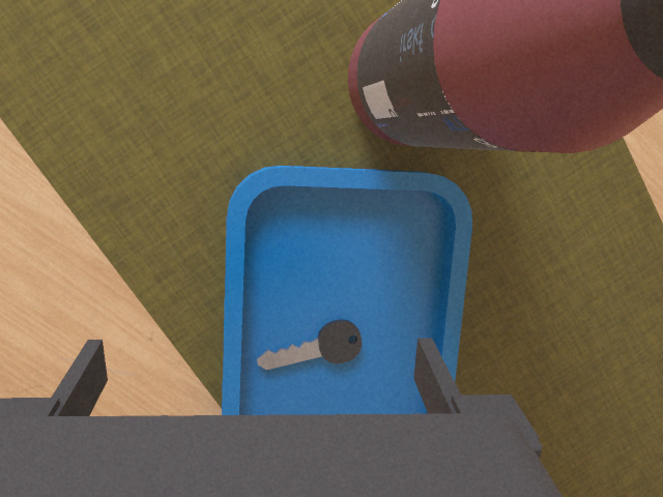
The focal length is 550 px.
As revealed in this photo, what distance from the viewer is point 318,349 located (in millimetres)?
229

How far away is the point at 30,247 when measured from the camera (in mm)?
204

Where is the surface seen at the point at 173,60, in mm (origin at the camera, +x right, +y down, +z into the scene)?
(-59, -70, 201)

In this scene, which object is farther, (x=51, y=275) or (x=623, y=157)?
(x=623, y=157)

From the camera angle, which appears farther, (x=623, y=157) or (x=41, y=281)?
(x=623, y=157)

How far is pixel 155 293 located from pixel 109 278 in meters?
0.019

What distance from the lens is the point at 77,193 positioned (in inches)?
7.99

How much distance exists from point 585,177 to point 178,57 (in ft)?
0.573

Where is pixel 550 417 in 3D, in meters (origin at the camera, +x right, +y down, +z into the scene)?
(0.101, 0.079, 0.264)

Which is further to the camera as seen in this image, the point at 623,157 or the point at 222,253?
the point at 623,157

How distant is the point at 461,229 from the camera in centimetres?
22.4

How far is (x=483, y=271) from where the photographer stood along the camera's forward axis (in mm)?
243

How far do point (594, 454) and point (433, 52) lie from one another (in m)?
0.226

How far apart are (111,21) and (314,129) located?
84mm

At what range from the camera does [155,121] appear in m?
0.204

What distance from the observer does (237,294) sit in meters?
0.212

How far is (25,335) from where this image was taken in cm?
21.0

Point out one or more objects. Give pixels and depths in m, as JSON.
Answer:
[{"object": "bottle", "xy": [531, 69], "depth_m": 0.107}, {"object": "key", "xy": [322, 346], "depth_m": 0.229}, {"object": "tray", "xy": [340, 269], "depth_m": 0.227}]
